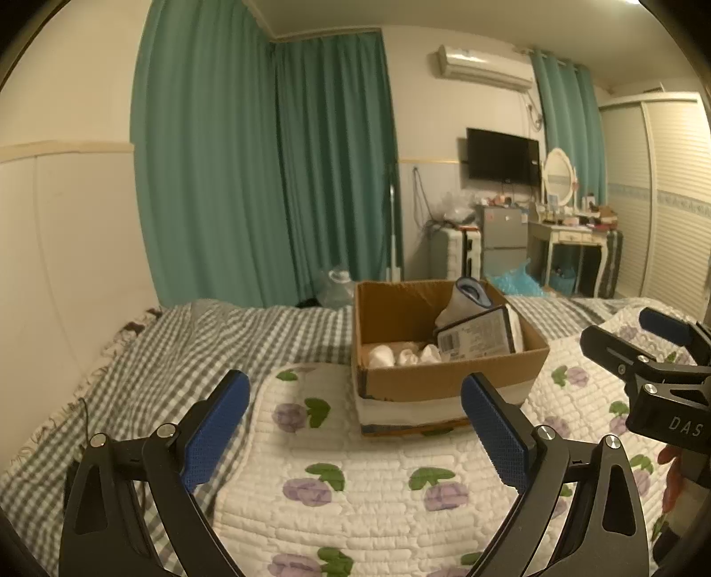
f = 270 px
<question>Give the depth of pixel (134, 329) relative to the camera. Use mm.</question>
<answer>About 479 millimeters.</answer>
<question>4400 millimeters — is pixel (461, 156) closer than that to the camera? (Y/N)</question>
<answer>Y.</answer>
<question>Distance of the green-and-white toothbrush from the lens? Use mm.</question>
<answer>No green-and-white toothbrush in view.</answer>
